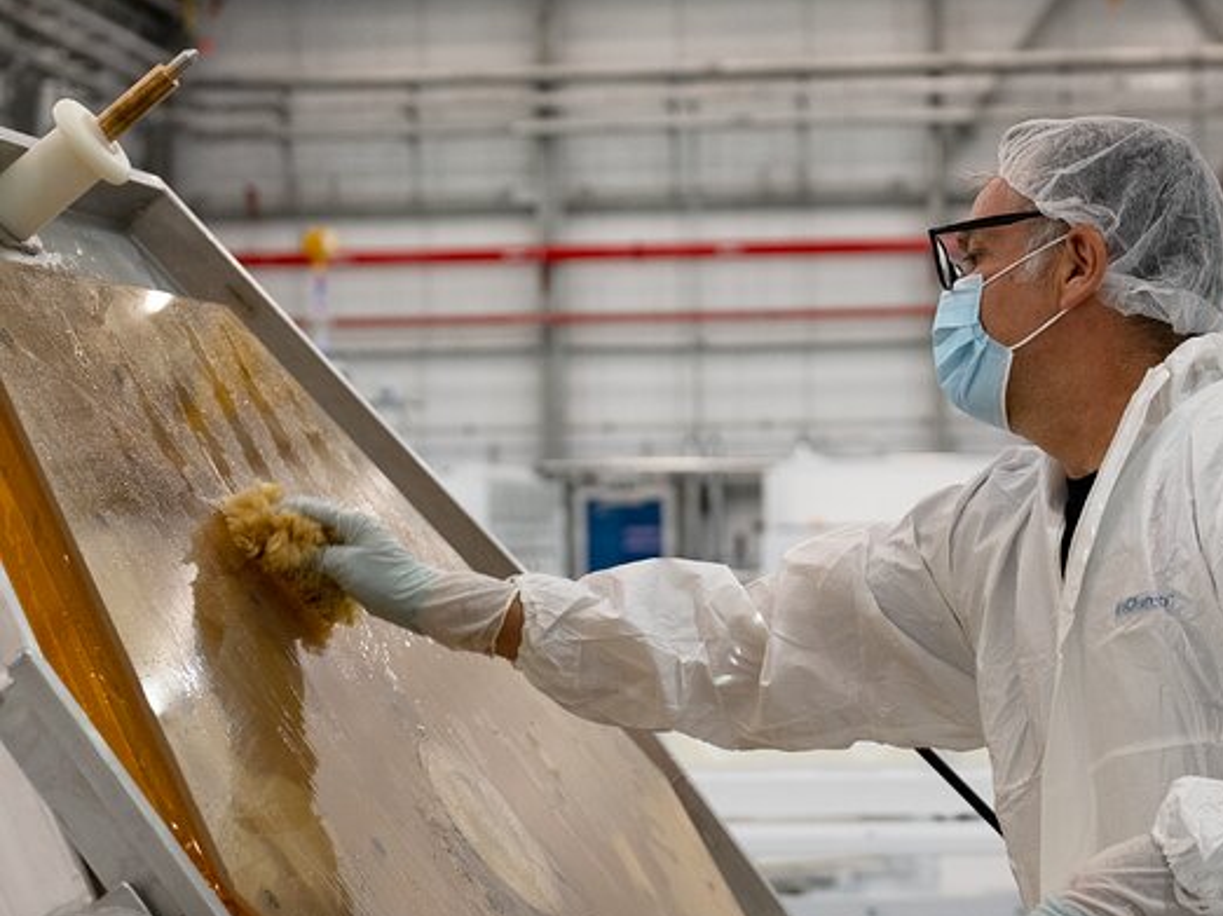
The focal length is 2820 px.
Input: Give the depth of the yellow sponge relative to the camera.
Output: approx. 2.36 m
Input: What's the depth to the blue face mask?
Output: approx. 2.65 m
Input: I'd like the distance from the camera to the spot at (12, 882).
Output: approx. 1.89 m
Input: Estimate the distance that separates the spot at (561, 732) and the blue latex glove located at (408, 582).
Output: approx. 0.34 m
